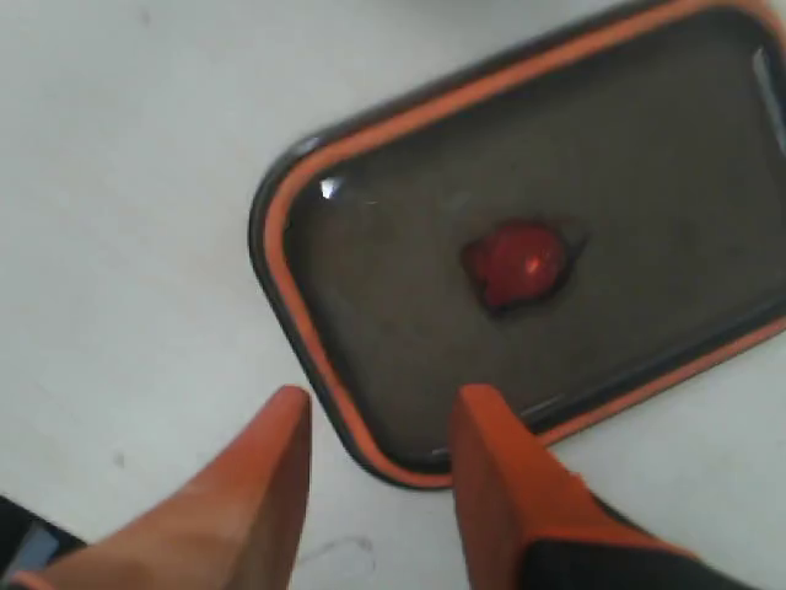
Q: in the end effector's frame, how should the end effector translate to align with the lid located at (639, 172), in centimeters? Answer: 9.8 cm to the right / 2.4 cm up
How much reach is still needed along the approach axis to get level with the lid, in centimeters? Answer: 13.2 cm
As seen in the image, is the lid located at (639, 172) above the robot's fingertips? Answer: yes
